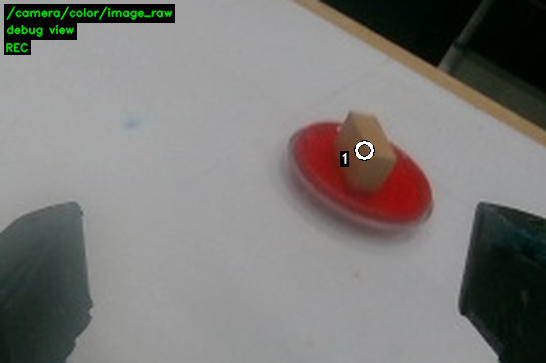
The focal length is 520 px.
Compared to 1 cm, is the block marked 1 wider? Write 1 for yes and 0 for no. 1
